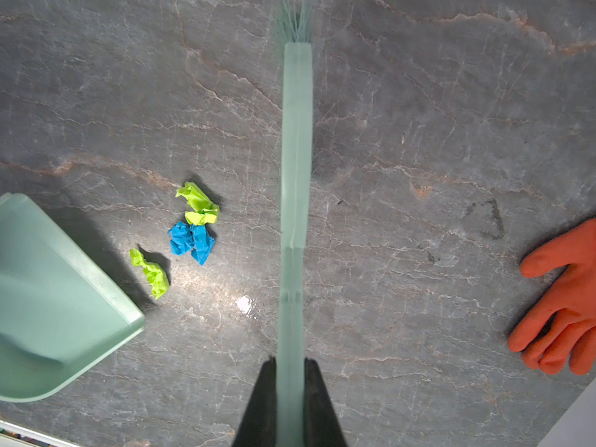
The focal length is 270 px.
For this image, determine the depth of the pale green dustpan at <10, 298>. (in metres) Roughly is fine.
0.23

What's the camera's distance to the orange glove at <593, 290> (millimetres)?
278

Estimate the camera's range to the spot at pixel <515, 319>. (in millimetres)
306

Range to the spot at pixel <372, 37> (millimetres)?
227

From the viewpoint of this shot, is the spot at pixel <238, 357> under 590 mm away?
yes

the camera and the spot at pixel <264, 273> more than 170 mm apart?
yes

